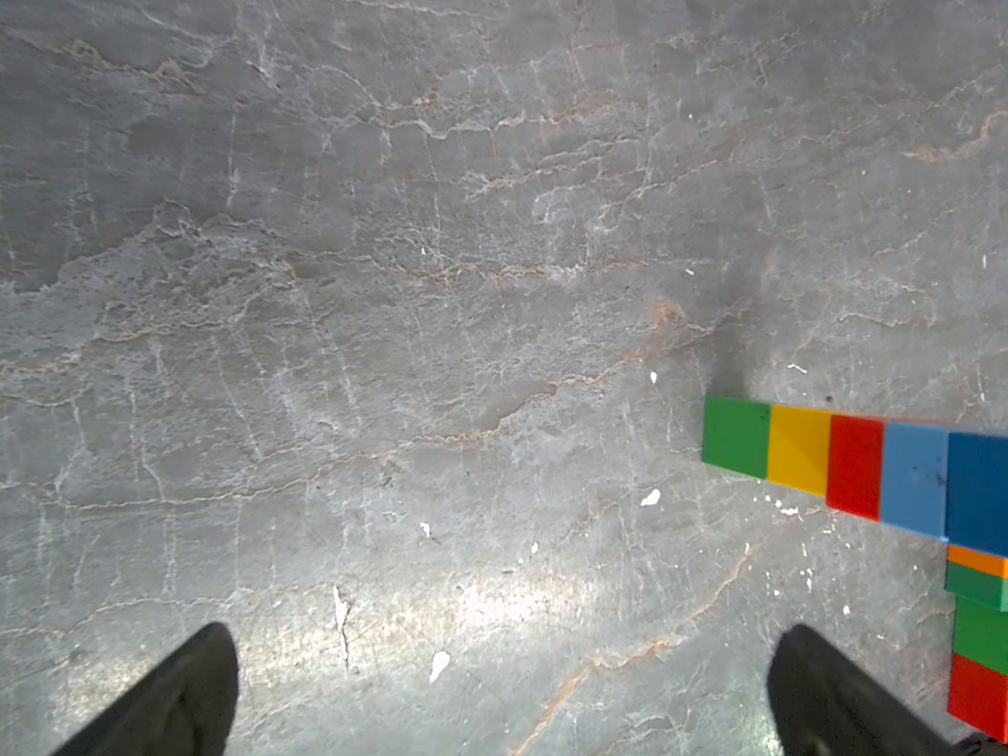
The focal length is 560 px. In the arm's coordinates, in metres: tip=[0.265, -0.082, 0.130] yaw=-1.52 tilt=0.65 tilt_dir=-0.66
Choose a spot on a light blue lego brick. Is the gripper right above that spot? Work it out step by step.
Light blue lego brick: at (914, 444)
Going straight down, the gripper lands at: (360, 480)
Error right in the picture ~ 0.154 m
Error up in the picture ~ 0.017 m
Picture right, in the arm's axes = (cos(yaw), sin(yaw)) = (cos(-1.52), sin(-1.52)) = (0.051, -0.999)
Picture up, in the arm's axes = (-sin(yaw), cos(yaw)) = (0.999, 0.051)
Move = error right * picture right + error up * picture up = 0.154 * (0.051, -0.999) + 0.017 * (0.999, 0.051) = (0.025, -0.153) m
Target = tip + move = (0.265, -0.082) + (0.025, -0.153) = (0.290, -0.235) m
Distance to move = sqrt(0.025**2 + (-0.153)**2) = 0.155 m
Lined up (within 0.02 m)? 0.155 >= 0.02, so no
